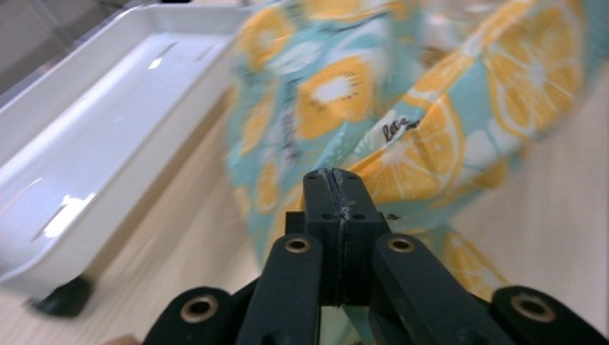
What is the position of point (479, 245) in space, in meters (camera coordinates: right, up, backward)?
(0.122, -0.051, -0.218)

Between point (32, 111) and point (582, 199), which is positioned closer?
point (582, 199)

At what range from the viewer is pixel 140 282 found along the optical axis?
0.243m

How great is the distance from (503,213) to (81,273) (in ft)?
1.099

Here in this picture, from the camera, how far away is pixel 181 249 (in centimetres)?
25.4

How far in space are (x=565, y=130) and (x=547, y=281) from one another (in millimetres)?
138

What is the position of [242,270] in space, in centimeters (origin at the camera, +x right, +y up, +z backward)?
(-4.7, -7.4, -23.5)

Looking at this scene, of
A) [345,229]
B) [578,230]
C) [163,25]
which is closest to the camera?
[345,229]

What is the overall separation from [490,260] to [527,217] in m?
0.045

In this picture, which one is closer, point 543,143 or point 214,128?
point 543,143

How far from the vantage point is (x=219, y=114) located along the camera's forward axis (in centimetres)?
34.4

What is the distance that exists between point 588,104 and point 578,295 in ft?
0.574

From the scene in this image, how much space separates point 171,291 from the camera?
0.235 metres

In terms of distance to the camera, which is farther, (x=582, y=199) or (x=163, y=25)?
(x=163, y=25)

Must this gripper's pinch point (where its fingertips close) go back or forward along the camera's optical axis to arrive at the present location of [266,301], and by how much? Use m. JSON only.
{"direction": "back", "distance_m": 0.057}

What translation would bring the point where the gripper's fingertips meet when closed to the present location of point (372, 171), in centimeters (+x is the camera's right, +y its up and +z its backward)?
(1.8, 0.8, -1.5)

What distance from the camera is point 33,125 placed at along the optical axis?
338 millimetres

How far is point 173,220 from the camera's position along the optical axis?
10.73 inches

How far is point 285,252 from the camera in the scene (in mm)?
71

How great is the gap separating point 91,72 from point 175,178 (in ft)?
0.686

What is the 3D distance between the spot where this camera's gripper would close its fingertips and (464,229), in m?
0.160

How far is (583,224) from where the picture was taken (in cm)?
21.1

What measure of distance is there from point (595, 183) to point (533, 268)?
0.088 metres

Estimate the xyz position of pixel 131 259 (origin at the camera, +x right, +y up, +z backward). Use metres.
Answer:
(-0.144, -0.072, -0.257)

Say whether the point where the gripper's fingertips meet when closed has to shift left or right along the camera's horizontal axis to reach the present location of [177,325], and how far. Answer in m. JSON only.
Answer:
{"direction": "left", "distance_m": 0.032}

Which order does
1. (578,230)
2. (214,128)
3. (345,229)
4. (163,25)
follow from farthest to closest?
1. (163,25)
2. (214,128)
3. (578,230)
4. (345,229)

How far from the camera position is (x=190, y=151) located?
318mm
